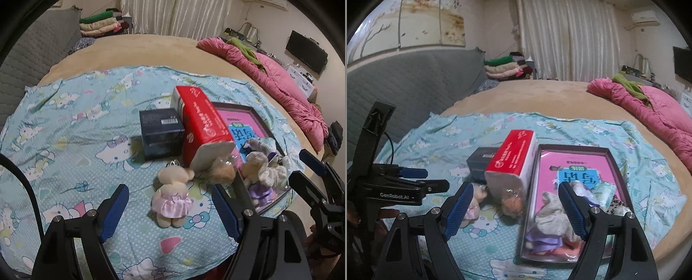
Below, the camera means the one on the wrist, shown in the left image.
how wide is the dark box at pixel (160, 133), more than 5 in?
no
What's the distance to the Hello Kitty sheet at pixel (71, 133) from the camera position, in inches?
9.7
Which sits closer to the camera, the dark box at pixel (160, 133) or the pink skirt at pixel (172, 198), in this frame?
pink skirt
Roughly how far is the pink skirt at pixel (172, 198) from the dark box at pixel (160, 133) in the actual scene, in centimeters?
10.4
